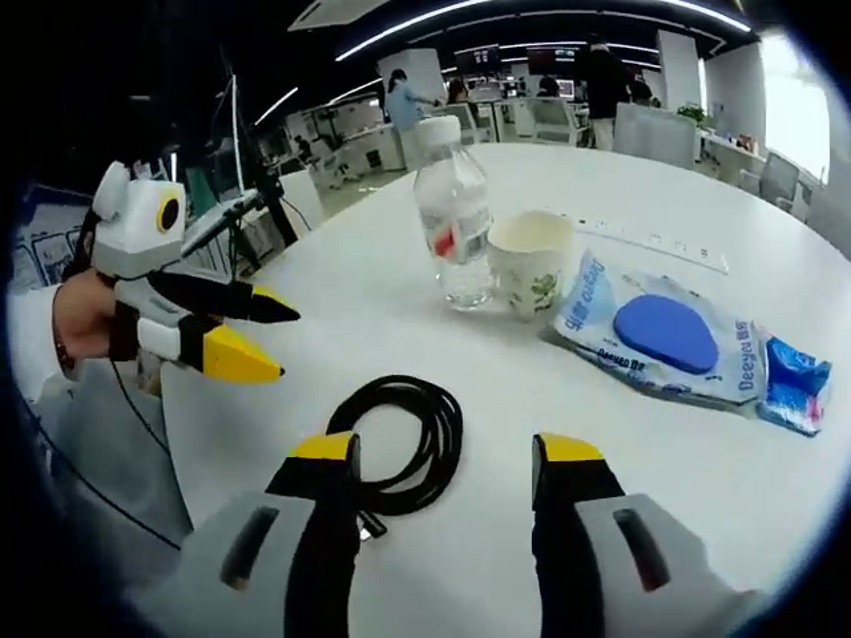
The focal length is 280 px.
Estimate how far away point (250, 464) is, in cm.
18.0
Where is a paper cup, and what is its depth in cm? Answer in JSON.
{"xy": [529, 242], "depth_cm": 20.6}
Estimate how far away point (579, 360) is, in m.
0.204
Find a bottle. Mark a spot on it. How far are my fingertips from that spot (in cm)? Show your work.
Where the fingertips would meet: at (463, 424), depth ≈ 12.8 cm
Bottle: at (450, 186), depth ≈ 19.1 cm
Forward = object depth - fingertip depth = 19.1 - 12.8 = 6.3 cm
Right of the fingertips ≈ -0.4 cm
Down from the fingertips ≈ -14.5 cm
Distance = √(forward² + right² + down²) = √(6.3² + (-0.4)² + (-14.5)²) = 15.8 cm
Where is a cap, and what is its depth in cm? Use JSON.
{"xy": [439, 132], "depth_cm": 17.0}
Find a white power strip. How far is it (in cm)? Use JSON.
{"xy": [666, 242], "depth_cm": 28.9}
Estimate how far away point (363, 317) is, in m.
0.300
